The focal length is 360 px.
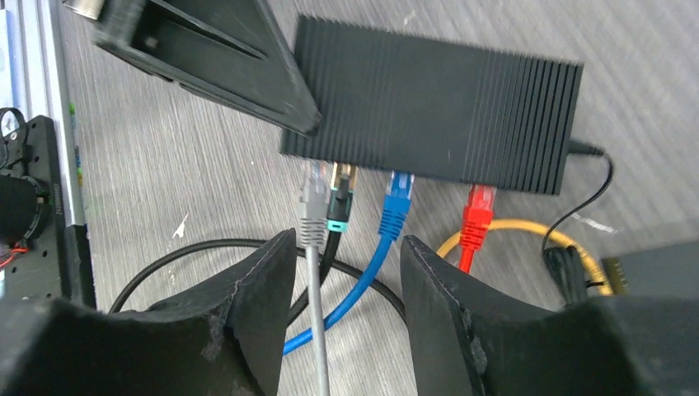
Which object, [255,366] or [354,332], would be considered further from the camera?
[354,332]

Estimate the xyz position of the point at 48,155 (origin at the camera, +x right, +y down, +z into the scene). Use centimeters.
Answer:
(-29.9, -4.3, 34.7)

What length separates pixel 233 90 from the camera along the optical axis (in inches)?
5.99

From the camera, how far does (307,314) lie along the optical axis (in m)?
0.245

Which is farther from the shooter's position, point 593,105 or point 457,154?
point 593,105

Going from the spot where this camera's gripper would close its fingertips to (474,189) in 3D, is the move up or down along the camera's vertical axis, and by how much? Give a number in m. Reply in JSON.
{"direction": "up", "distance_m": 0.022}

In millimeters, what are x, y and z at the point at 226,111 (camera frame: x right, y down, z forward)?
(-106, -74, 301)

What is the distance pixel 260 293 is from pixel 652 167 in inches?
8.81

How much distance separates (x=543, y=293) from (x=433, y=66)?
0.464ft

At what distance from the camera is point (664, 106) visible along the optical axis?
20.2 cm

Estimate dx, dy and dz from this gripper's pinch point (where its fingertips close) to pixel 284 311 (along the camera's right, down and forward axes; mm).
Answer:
(-20, 22, -25)

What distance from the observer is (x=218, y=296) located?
0.261ft

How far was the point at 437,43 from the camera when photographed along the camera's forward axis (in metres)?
0.166

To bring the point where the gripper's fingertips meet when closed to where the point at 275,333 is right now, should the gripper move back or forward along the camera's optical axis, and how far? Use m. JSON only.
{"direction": "back", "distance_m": 0.040}

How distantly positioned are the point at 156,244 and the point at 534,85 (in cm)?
29.7

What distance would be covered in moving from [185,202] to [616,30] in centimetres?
33.0

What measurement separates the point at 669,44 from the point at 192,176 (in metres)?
0.341

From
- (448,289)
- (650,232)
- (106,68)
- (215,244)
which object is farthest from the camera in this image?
(106,68)

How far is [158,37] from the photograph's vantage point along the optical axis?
0.145m

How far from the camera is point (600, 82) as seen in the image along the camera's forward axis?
0.214m

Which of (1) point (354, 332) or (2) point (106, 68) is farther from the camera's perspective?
(2) point (106, 68)

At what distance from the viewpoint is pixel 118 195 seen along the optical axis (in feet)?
1.058

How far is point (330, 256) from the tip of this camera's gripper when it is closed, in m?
0.039

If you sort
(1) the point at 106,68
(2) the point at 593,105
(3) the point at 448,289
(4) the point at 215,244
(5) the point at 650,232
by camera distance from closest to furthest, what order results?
(3) the point at 448,289
(5) the point at 650,232
(2) the point at 593,105
(4) the point at 215,244
(1) the point at 106,68

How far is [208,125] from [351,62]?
0.186 meters

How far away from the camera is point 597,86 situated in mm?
215

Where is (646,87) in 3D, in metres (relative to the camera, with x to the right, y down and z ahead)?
(0.173, -0.066, 0.206)
